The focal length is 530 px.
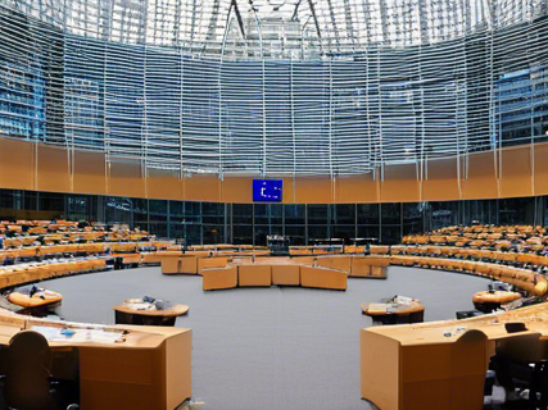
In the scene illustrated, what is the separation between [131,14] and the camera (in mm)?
28084

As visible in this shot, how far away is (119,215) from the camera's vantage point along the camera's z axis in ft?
89.4

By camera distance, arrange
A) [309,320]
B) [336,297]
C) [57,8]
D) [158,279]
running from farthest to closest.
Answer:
[57,8]
[158,279]
[336,297]
[309,320]

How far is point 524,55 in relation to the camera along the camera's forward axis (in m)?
24.1

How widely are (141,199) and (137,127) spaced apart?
3.83m

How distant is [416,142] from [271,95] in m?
8.48

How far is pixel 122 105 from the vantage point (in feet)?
91.4

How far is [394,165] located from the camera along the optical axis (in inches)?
1132

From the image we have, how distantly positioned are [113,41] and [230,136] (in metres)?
7.78

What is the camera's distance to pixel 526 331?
4672 mm

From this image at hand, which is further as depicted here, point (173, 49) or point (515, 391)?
point (173, 49)

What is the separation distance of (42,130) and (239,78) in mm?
10577

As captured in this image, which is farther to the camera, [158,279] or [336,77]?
[336,77]

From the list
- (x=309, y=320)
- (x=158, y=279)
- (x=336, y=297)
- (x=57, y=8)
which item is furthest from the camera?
(x=57, y=8)

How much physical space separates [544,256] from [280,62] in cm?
1945

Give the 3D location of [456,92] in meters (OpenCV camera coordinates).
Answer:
(9.44, -5.81, 26.99)

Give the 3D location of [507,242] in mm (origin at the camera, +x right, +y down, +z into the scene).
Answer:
(8244, 1335, 18351)

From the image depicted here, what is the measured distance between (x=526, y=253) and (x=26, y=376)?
50.6 ft

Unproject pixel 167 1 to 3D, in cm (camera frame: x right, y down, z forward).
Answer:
(-577, -1105, 2877)

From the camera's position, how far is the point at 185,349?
15.5 feet

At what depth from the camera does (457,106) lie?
26975mm

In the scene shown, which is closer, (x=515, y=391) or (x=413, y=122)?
(x=515, y=391)

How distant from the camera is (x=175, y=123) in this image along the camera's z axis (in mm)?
28899
